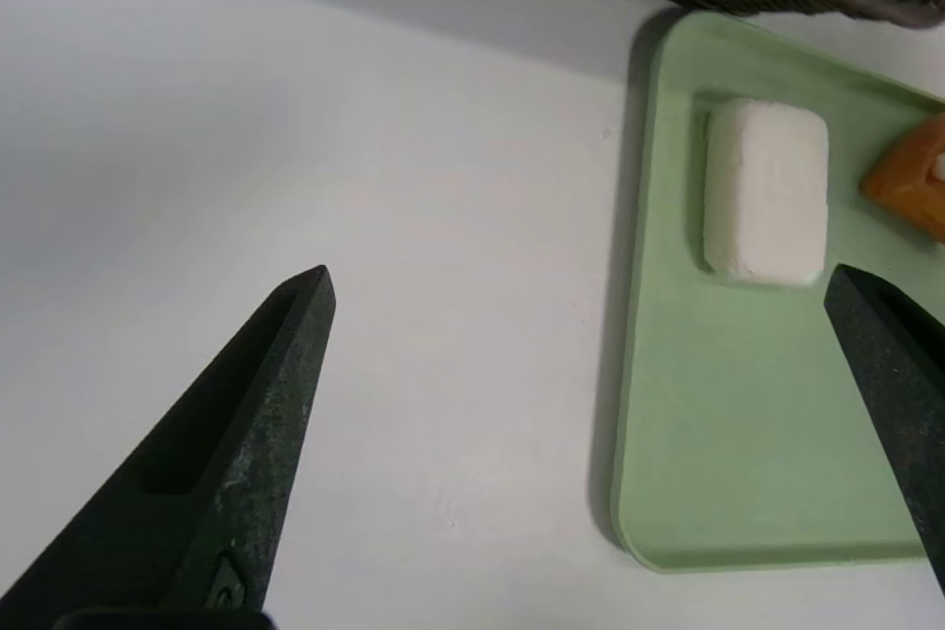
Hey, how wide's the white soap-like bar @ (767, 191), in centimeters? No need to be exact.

Roughly 6 cm

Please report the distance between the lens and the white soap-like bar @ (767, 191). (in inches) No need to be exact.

Roughly 12 in

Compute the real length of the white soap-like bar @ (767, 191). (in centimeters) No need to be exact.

Roughly 9 cm

